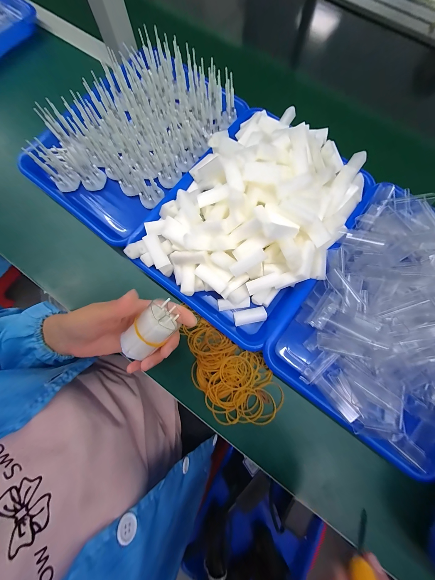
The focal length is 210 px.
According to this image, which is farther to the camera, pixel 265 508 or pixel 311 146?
pixel 265 508

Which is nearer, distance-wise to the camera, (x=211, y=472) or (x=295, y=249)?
(x=295, y=249)

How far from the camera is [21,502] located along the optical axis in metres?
0.167

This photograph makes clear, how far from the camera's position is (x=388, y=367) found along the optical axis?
25.6 cm

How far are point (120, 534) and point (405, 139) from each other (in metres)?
1.403

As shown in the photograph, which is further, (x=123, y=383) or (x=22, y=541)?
(x=123, y=383)

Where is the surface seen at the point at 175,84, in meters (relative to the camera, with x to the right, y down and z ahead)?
(-0.075, -0.365, 0.370)

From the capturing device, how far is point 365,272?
280mm

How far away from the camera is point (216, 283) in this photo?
0.268 meters

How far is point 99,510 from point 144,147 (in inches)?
18.67

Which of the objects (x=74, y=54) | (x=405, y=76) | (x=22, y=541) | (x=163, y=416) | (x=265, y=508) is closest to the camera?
(x=22, y=541)

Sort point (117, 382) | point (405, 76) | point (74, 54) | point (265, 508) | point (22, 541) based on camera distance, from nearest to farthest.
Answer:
point (22, 541)
point (117, 382)
point (74, 54)
point (265, 508)
point (405, 76)

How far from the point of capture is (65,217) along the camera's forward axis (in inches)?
26.86

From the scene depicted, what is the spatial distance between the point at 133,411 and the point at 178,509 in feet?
0.473

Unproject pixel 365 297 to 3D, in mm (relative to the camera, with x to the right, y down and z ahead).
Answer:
(198, 10, 277)

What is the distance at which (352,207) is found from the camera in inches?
12.10

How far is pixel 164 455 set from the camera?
12.59 inches

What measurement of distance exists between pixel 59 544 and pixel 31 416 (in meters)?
0.101

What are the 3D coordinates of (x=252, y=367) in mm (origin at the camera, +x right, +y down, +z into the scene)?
(48, 107, 289)

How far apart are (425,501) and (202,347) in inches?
12.91

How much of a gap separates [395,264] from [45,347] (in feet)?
1.473

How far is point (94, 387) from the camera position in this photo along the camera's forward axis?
0.290m

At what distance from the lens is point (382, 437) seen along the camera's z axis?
24.4 cm
